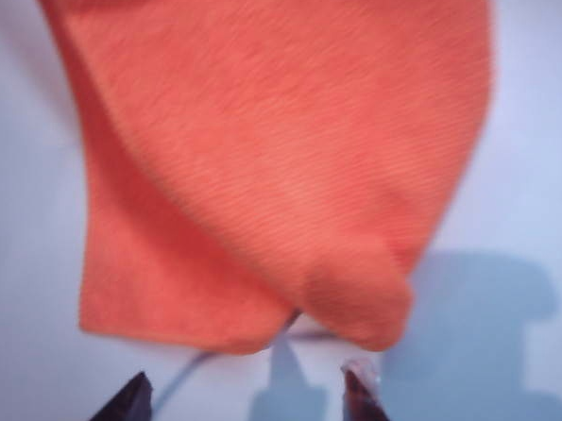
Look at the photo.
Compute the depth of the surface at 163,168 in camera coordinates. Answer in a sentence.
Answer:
In this image, the depth of the surface at 163,168 is roughly 5.6 in.
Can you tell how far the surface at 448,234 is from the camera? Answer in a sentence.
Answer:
The z-distance from the camera to the surface at 448,234 is 6.9 in.
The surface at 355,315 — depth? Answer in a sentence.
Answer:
The camera's distance to the surface at 355,315 comes out to 5.8 in.
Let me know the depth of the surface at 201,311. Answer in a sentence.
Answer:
The camera's distance to the surface at 201,311 comes out to 7.0 in.
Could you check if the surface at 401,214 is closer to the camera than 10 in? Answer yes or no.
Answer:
Yes.
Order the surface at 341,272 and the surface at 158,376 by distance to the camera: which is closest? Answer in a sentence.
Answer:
Between the surface at 158,376 and the surface at 341,272, the nearer to the camera turns out to be the surface at 341,272.
